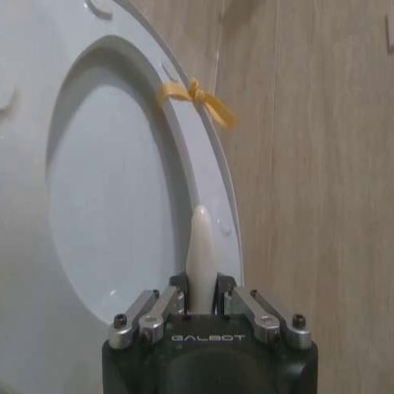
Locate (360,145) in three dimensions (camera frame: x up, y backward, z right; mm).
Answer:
(92, -630, 386)

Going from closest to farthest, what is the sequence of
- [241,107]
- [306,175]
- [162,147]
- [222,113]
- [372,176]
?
[162,147] < [222,113] < [372,176] < [306,175] < [241,107]

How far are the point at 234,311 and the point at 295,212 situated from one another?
0.583 metres

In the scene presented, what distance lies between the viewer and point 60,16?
317 mm

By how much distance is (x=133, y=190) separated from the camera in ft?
1.252

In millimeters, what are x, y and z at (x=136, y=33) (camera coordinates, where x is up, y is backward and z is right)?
(201, -431, -100)

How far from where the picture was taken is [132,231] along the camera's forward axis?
0.363m

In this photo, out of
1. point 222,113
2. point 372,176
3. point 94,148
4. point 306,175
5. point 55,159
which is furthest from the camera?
point 306,175

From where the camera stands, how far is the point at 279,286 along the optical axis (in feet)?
2.217

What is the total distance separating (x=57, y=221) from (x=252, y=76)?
2.631ft

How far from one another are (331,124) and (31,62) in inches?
26.49

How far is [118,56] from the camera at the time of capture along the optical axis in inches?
15.89

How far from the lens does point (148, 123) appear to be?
1.434ft

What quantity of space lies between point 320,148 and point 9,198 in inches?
26.97

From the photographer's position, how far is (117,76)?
411 millimetres

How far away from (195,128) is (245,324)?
0.347m

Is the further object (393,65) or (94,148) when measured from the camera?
(393,65)

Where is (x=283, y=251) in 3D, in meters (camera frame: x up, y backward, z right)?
(-0.106, -0.692, 0.223)

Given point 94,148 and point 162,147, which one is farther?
point 162,147

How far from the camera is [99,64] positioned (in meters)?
0.379

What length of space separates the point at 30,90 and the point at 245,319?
247 mm

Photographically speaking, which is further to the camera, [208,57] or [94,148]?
[208,57]

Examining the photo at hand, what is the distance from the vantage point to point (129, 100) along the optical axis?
1.397ft
